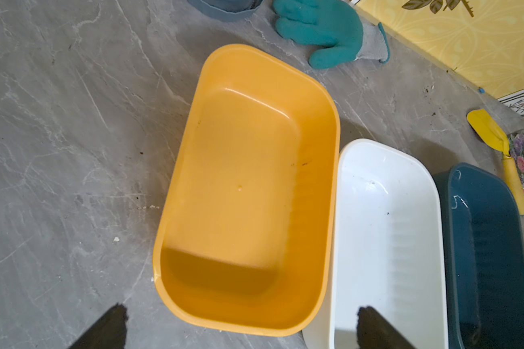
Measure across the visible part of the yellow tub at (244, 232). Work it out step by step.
True size ≈ 24.7 cm
Edges: (225, 329), (288, 65)
Size in pixels = √((288 - 225)² + (329 - 65)²) = 271 px
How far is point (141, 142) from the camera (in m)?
0.280
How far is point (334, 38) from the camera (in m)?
0.402
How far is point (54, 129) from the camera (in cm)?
25.2
